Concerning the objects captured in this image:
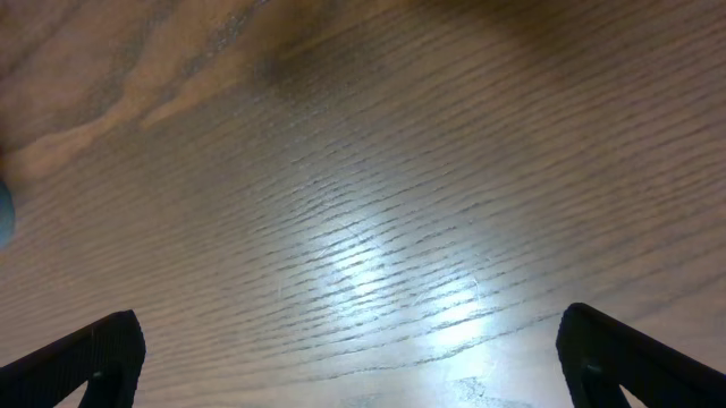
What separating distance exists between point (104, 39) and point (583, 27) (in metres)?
0.195

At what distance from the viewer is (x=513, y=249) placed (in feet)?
0.541

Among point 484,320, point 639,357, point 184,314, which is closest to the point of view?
point 639,357

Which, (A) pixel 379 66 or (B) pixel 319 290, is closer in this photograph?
(A) pixel 379 66

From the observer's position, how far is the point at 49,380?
64 millimetres

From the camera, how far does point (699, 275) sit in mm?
155

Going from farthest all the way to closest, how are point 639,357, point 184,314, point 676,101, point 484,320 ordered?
point 184,314, point 484,320, point 676,101, point 639,357

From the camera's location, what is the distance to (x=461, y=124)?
149mm

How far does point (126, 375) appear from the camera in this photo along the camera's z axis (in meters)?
0.084

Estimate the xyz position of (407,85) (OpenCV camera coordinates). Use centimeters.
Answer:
(1.9, -4.7, 14.7)

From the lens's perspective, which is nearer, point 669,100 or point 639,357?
point 639,357

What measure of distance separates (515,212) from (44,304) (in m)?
0.283

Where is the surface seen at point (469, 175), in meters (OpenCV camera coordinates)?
(0.046, -0.012, 0.156)

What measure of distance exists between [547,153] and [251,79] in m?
0.126

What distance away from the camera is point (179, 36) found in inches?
6.12

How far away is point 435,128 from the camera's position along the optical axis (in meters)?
0.151

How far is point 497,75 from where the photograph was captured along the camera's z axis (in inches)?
5.53

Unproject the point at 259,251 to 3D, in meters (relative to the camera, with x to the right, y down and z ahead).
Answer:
(-0.051, 0.025, 0.188)

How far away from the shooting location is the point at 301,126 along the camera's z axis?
161 millimetres

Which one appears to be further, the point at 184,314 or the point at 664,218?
the point at 184,314

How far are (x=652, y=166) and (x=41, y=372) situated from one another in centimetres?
19.2

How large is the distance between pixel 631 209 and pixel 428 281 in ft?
0.297
